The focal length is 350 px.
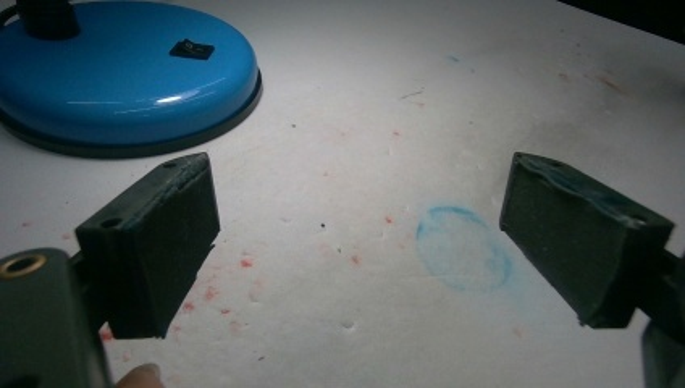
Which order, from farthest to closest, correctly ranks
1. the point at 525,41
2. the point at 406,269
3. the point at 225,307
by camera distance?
the point at 525,41, the point at 406,269, the point at 225,307

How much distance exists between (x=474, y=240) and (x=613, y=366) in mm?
71

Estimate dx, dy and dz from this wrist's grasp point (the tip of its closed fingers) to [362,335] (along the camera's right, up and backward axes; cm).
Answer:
(0.3, -5.8, -2.4)

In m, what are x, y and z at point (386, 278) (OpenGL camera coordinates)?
(0.019, -0.036, -0.150)

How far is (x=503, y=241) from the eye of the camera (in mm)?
174

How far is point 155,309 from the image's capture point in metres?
0.067

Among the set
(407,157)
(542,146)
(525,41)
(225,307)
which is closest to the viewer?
(225,307)

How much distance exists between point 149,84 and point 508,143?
217 millimetres

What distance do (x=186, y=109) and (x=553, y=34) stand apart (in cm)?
41.2

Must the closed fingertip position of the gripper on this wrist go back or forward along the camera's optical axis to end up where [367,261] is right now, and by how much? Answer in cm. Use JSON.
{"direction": "forward", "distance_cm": 4.7}

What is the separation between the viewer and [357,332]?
132 mm

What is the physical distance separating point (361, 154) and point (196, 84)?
9.7 centimetres

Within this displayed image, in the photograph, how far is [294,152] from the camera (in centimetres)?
19.6

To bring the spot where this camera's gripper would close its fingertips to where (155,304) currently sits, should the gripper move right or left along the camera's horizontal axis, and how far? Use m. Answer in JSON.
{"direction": "left", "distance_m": 0.041}

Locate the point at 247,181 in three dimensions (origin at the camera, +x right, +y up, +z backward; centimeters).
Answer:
(-4.7, 0.6, -17.6)

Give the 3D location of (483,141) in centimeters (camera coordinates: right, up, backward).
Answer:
(9.3, 3.5, -23.1)

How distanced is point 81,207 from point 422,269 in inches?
5.95

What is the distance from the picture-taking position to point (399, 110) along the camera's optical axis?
0.792 ft

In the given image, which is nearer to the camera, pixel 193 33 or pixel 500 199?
pixel 500 199

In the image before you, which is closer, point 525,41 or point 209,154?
point 209,154

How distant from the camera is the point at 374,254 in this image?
158mm

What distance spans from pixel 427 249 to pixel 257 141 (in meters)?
0.109

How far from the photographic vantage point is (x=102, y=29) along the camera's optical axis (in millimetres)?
207

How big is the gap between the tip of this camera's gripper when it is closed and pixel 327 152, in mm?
95

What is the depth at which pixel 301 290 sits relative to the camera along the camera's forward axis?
5.54 inches

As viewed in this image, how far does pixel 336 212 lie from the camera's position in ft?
0.560
